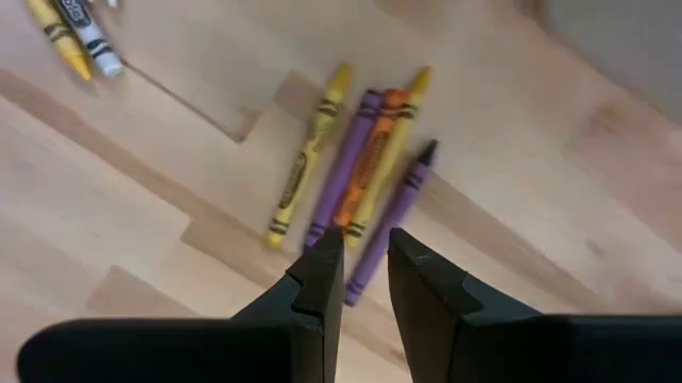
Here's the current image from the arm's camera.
(1) Determine how far the end effector tips are from the crayons seen at x=357, y=169. In millimetres, please. Reply in plain English.
Solution: It measures 58 mm.
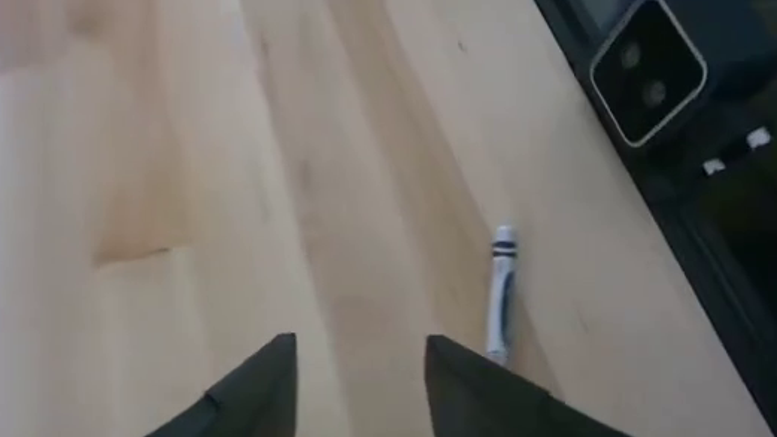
(2) Determine how far the end effector tips are from the whitish crayon seen at x=501, y=294. In millimetres, please. Reply in plain English.
Solution: It measures 92 mm.
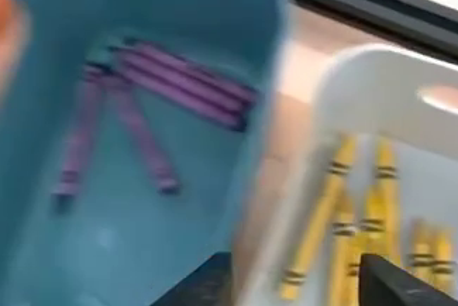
(3) Determine how far the end effector tips are from the teal bin seen at x=27, y=275. In millimetres, please. Reply in plain English.
Solution: It measures 208 mm.
